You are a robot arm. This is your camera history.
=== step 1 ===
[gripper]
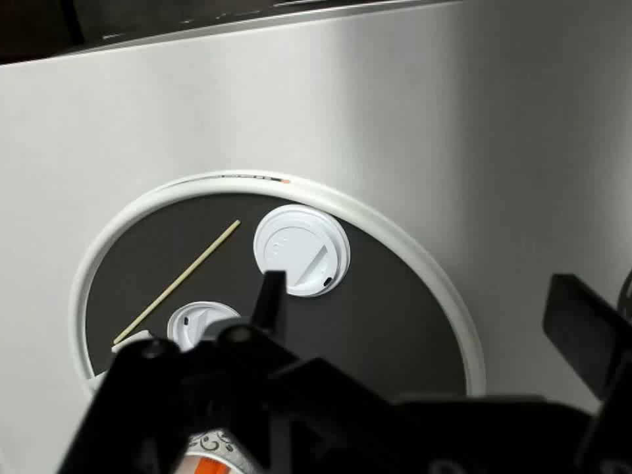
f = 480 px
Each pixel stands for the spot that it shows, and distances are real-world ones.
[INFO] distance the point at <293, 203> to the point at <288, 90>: 97 mm
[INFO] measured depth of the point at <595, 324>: 129 mm
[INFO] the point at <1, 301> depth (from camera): 597 mm
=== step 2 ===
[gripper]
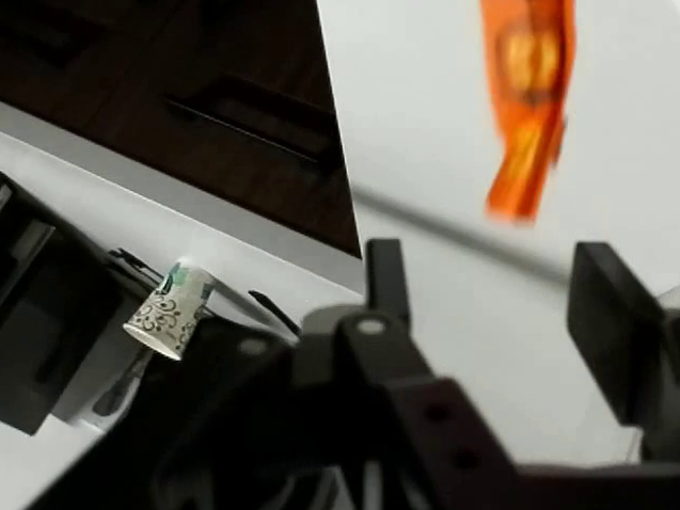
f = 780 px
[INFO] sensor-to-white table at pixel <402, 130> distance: 491 mm
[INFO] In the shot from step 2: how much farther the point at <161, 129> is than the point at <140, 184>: 865 mm
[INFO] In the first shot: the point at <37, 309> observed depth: 587 mm
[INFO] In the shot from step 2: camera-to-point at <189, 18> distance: 1866 mm
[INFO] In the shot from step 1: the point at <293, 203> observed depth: 437 mm
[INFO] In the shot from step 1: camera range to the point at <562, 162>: 380 mm
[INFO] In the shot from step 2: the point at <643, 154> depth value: 396 mm
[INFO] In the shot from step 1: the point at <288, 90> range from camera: 410 mm
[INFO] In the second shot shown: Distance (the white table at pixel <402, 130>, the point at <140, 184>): 504 mm
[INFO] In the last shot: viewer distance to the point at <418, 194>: 559 mm
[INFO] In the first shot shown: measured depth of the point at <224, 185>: 444 mm
